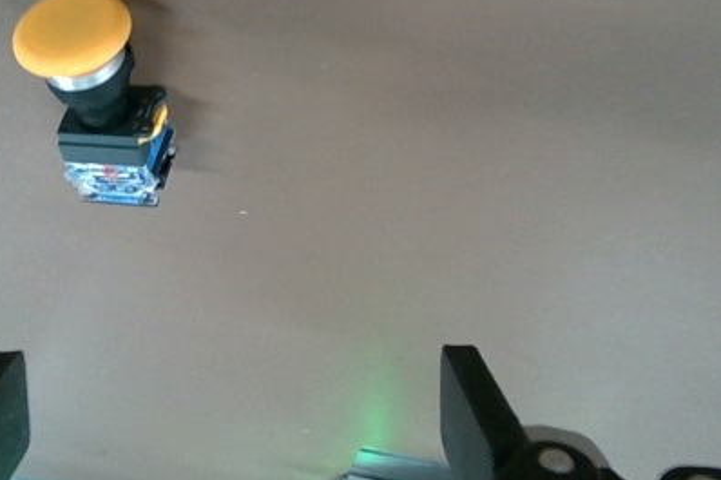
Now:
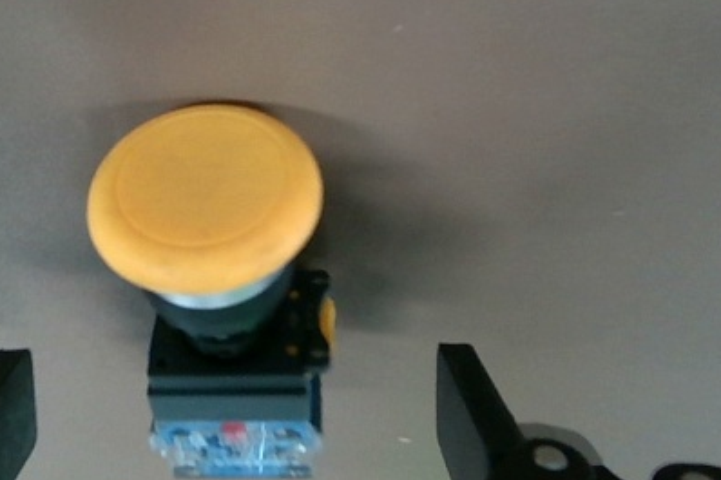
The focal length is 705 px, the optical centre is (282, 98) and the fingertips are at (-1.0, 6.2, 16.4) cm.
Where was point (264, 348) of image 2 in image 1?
[121, 124]
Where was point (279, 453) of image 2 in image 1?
[136, 189]
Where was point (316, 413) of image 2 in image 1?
[153, 167]
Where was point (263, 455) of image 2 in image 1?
[127, 189]
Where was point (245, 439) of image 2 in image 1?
[115, 178]
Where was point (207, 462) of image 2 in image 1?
[98, 192]
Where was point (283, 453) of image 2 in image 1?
[138, 189]
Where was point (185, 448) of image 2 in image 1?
[85, 181]
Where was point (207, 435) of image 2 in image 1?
[95, 174]
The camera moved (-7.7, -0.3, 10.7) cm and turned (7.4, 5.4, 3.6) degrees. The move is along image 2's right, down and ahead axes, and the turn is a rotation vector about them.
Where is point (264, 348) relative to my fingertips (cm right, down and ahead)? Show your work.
Same point in image 1: (121, 124)
Lens distortion: small
Without the rotation = (121, 124) rotated by (-7.4, -5.4, -3.6) degrees = (51, 231)
Shift in x = 51 − 264 = -213 px
Pixels from centre = 51 − 282 = -231 px
Depth = (focal length × move right − pixels from centre × move ahead) ÷ shift = (705 × (-7.7) − (-231) × 10.7) ÷ (-213) = (-5428.5 − (-2471.7)) ÷ (-213) = -2956.8 ÷ (-213) = 13.9 cm
Right of the camera = (x − centre x) × depth ÷ focal length = (264 − 282) × 13.9 ÷ 705 = -0.4 cm
Down from the camera = (y − centre y) × depth ÷ focal length = (348 − 98) × 13.9 ÷ 705 = 4.9 cm
Offset = (right, down, depth) − fingertips = (-0.4, 4.9, 13.9) − (-1.0, 6.2, 16.4) = (0.6, -1.3, -2.5) cm
Between the fingers? maybe
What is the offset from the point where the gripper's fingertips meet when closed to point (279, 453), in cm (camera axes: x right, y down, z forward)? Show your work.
Same point in image 1: (136, 189)
Lens distortion: small
Without the rotation = (136, 189) rotated by (-7.4, -5.4, -3.6) degrees = (69, 299)
Shift in x = 69 − 279 = -210 px
Pixels from centre = 69 − 282 = -213 px
Depth = (focal length × move right − pixels from centre × move ahead) ÷ shift = (705 × (-7.7) − (-213) × 10.7) ÷ (-210) = (-5428.5 − (-2279.1)) ÷ (-210) = -3149.4 ÷ (-210) = 15.0 cm
Right of the camera = (x − centre x) × depth ÷ focal length = (279 − 282) × 15.0 ÷ 705 = -0.1 cm
Down from the camera = (y − centre y) × depth ÷ focal length = (453 − 98) × 15.0 ÷ 705 = 7.6 cm
Offset = (right, down, depth) − fingertips = (-0.1, 7.6, 15.0) − (-1.0, 6.2, 16.4) = (0.9, 1.4, -1.4) cm
Between the fingers? maybe
